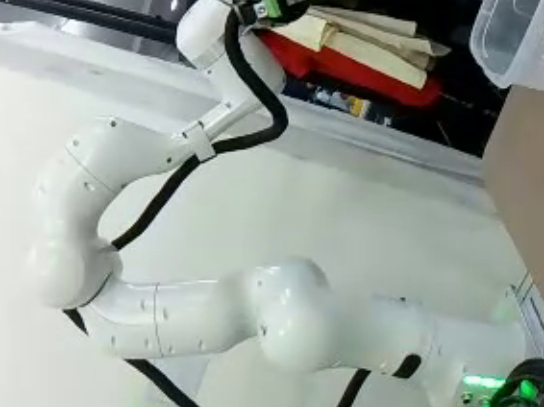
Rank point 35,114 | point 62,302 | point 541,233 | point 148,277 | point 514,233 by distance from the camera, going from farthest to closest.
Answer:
point 148,277, point 35,114, point 62,302, point 514,233, point 541,233

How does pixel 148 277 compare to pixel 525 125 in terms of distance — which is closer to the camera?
pixel 525 125

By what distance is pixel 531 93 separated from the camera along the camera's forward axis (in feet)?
2.92

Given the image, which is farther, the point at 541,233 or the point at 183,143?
the point at 183,143

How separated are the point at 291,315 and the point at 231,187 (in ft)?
3.89

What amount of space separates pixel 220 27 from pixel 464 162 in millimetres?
1616

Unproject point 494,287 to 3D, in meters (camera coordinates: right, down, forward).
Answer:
(0.722, 0.272, 2.163)

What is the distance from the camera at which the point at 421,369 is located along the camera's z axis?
94.8 cm

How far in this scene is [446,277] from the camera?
215.1 cm

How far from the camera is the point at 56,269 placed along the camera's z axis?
906 mm

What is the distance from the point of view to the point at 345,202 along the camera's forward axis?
6.783ft

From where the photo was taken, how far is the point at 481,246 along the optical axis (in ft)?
6.93

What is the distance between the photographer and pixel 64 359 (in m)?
2.40

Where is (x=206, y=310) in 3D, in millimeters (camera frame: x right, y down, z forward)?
(-91, 145, 939)

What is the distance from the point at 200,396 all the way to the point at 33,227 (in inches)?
62.70

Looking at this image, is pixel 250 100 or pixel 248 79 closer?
pixel 248 79

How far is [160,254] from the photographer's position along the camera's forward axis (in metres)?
2.18

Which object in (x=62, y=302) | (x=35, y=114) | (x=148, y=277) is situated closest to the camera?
(x=62, y=302)

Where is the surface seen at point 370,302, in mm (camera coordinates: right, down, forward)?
(137, 140, 963)

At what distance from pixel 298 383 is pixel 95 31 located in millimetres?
1395

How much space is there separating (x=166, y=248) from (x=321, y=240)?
0.49 meters

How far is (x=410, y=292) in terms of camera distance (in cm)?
217.0

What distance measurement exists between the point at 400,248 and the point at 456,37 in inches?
26.64
